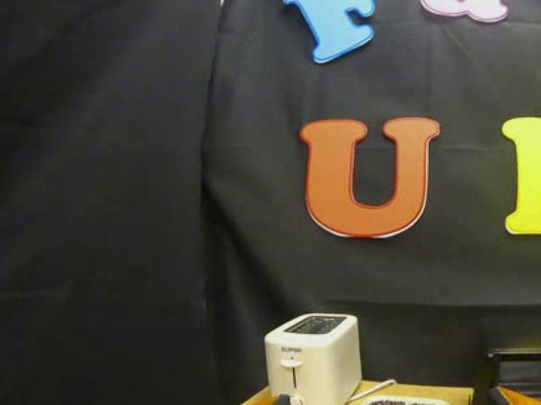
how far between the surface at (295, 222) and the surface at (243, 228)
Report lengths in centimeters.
about 12.3 centimeters
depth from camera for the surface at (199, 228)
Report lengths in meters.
about 0.934 meters
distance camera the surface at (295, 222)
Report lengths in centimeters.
about 91.1 centimeters
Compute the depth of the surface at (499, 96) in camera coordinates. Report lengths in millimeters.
about 780 millimeters
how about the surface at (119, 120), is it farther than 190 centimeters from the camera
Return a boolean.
false
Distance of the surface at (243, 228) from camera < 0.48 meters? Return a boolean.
false
